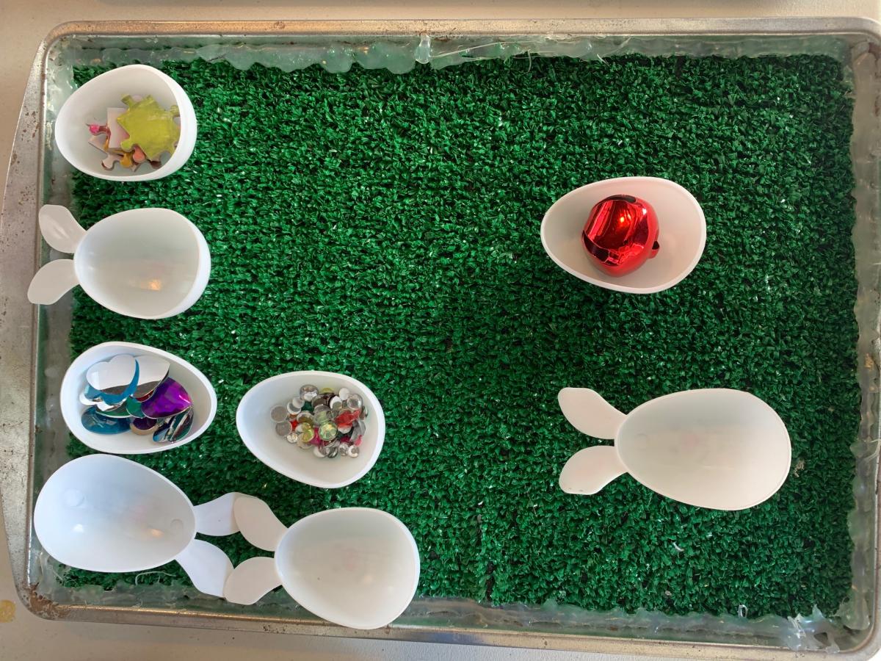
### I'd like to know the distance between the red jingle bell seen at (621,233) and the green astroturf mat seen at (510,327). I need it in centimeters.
Close to 6.5 centimeters.

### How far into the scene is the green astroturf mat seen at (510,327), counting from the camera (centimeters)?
Roughly 32.3 centimeters.

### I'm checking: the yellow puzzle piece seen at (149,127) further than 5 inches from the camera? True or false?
True.

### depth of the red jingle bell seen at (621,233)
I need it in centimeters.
About 29.0 centimeters.

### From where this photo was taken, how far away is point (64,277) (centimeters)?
32.3 centimeters, roughly.

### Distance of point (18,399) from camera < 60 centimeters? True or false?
True.

